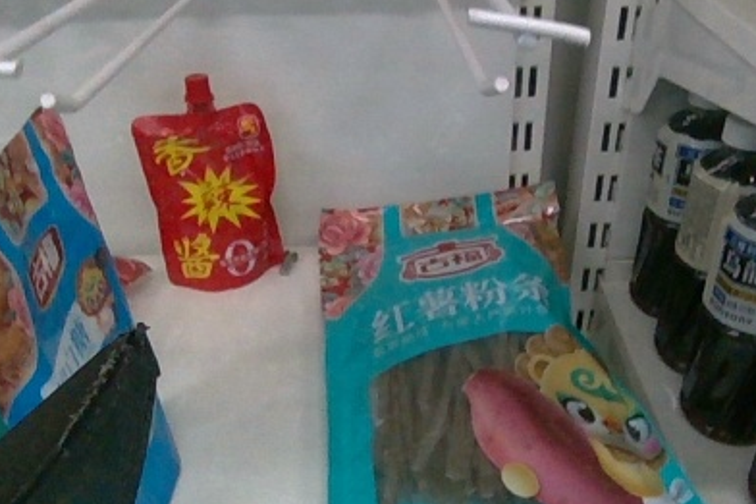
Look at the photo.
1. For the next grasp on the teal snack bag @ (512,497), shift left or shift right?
Right
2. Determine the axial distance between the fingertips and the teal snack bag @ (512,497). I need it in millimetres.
About 182 millimetres
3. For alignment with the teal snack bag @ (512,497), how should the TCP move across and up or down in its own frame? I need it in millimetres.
Right by 50 millimetres, down by 264 millimetres
